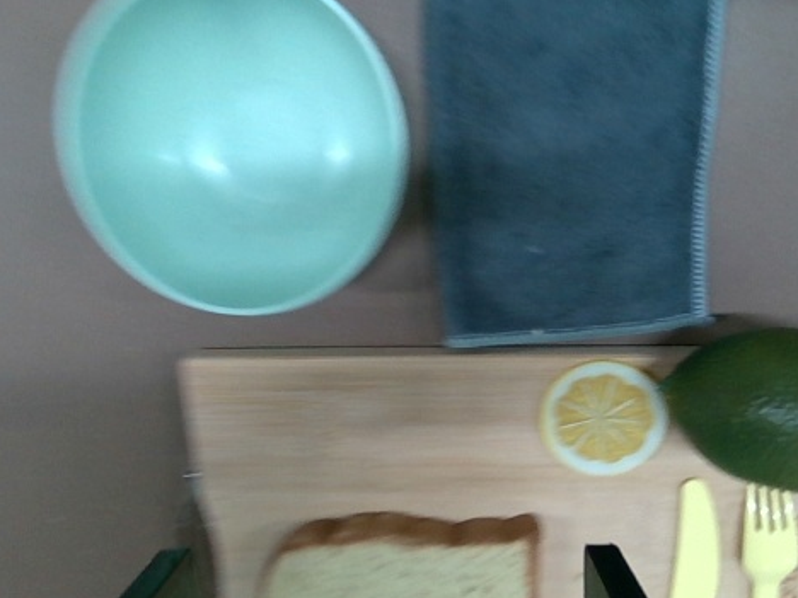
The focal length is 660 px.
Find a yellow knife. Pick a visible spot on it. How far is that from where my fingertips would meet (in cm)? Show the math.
Where the fingertips would meet: at (391, 556), depth ≈ 16.4 cm
Yellow knife: at (694, 586), depth ≈ 33.4 cm
Forward = object depth - fingertip depth = 33.4 - 16.4 = 17.0 cm
Right of the fingertips ≈ 14.3 cm
Down from the fingertips ≈ 7.9 cm
Distance = √(forward² + right² + down²) = √(17.0² + 14.3² + 7.9²) = 23.6 cm
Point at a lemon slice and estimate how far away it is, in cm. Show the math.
Position in the image: (604, 411)
Edges: (560, 374), (645, 459)
Size in the image = √((645 - 560)² + (459 - 374)²) = 120 px
Actual size ≈ 6.0 cm
Distance = focal length · actual size / size in the image = 660 · 6.0 / 120 = 33.0 cm
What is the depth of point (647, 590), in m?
0.341
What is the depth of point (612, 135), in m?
0.285
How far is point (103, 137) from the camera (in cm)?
26.9
